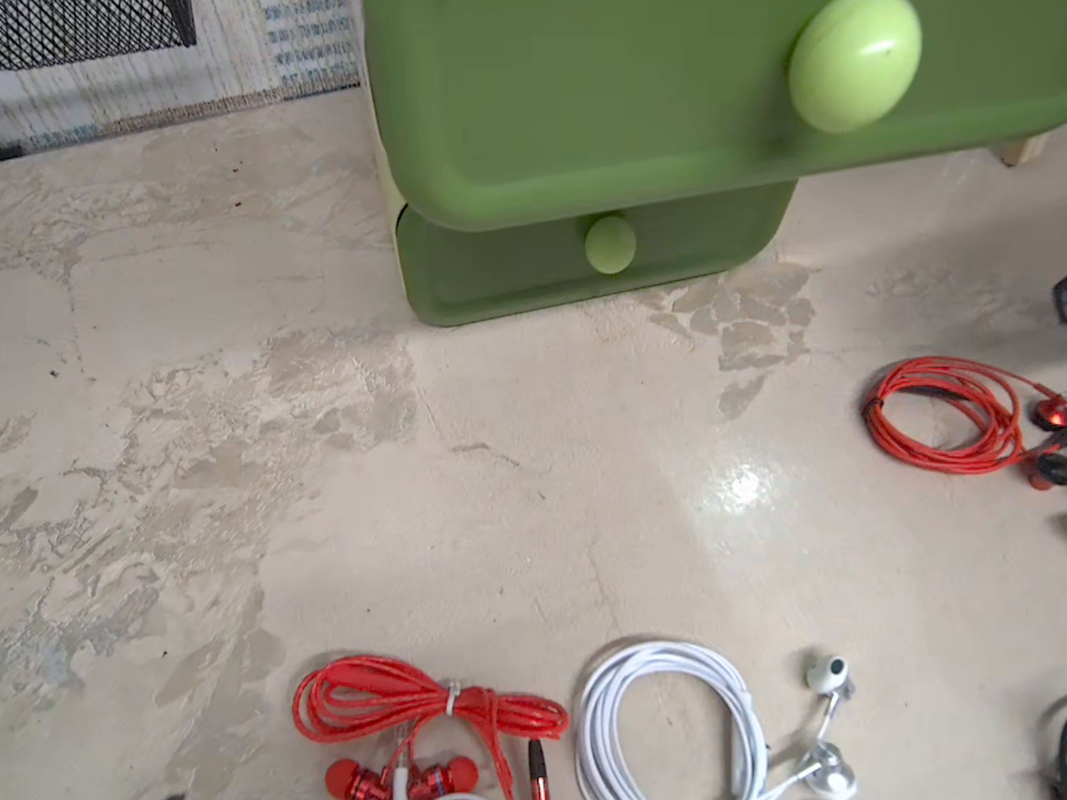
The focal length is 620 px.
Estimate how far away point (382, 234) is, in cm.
36.4
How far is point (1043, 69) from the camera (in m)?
0.148
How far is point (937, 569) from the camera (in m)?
0.251
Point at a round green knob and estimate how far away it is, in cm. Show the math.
Position in the image: (858, 50)
Opposite edges: (813, 17), (897, 101)
Size in pixels = sqrt((897 - 813)^2 + (101 - 17)^2) = 119 px
Real size: about 2.3 cm
Distance from the camera = focal length * real size / size in pixels = 620 * 2.3 / 119 = 12.0 cm
